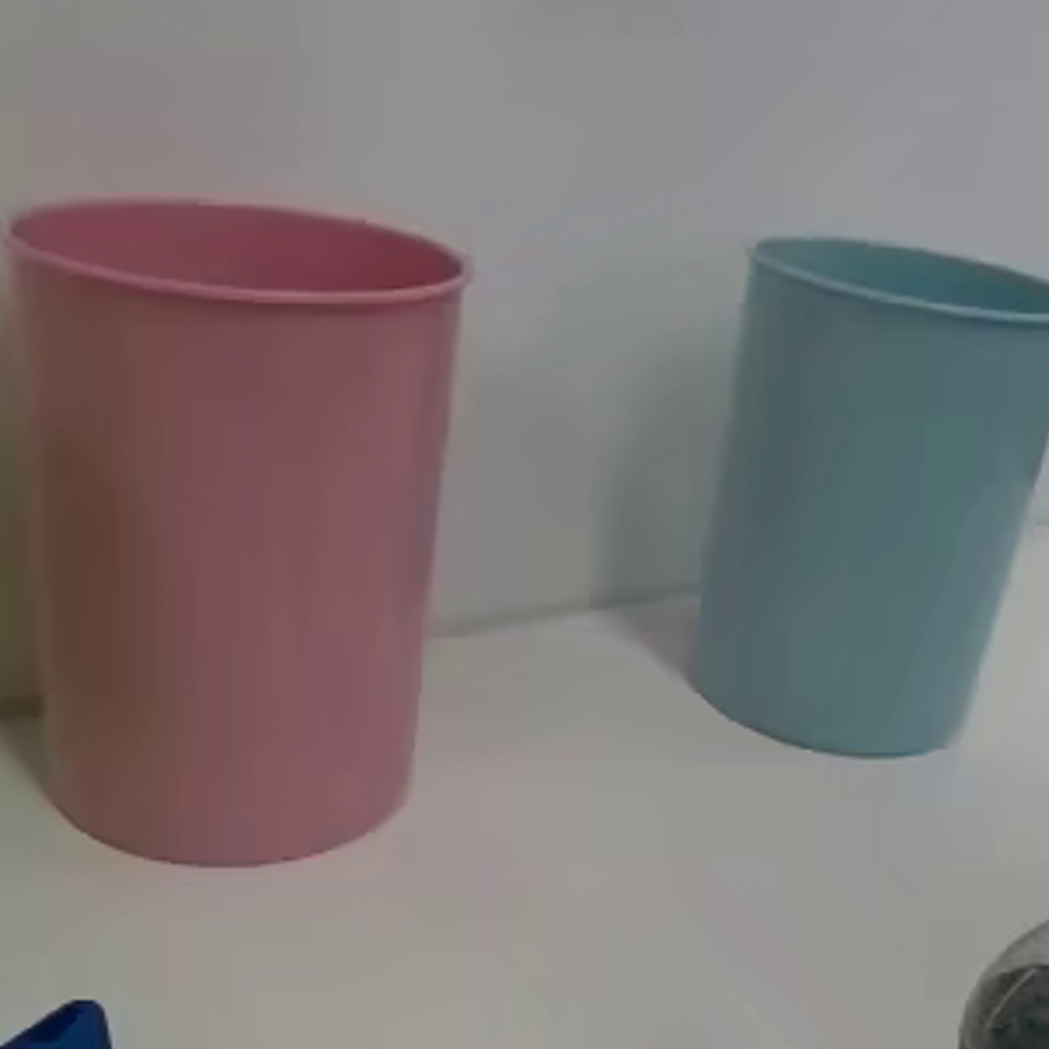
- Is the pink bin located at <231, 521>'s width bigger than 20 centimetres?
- nope
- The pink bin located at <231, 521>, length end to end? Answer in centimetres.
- 26.6 centimetres
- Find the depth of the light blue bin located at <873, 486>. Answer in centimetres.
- 61.7 centimetres
